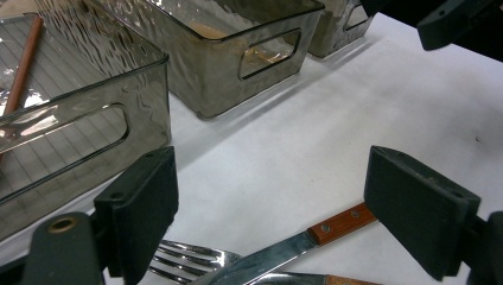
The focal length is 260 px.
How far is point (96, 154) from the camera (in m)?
0.15
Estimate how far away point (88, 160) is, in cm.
15.0
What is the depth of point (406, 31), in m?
0.46
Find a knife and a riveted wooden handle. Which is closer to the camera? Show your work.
Knife: at (262, 261), depth ≈ 15.1 cm
Riveted wooden handle: at (357, 216), depth ≈ 17.7 cm
Comparison: 15.1 < 17.7
Closer to the camera: knife
